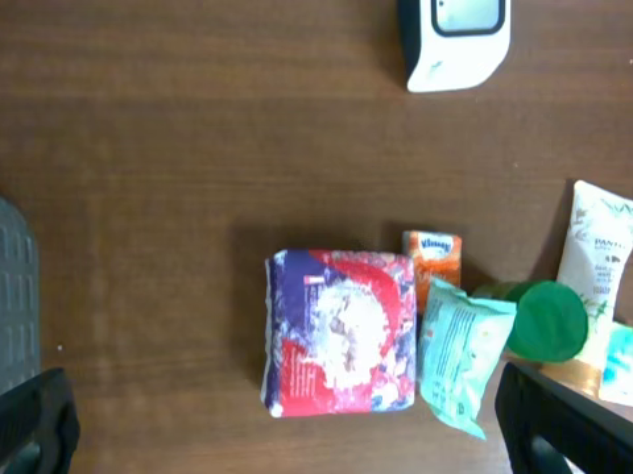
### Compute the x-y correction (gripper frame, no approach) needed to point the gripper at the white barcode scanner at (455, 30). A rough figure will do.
15 cm right, then 7 cm up

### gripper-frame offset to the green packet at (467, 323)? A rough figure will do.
15 cm right, then 14 cm down, then 21 cm forward

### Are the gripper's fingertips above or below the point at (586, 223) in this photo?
Below

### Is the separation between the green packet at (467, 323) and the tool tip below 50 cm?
Yes

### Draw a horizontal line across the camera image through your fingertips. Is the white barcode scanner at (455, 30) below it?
No

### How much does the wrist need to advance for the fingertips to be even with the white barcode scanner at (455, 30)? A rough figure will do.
36 cm

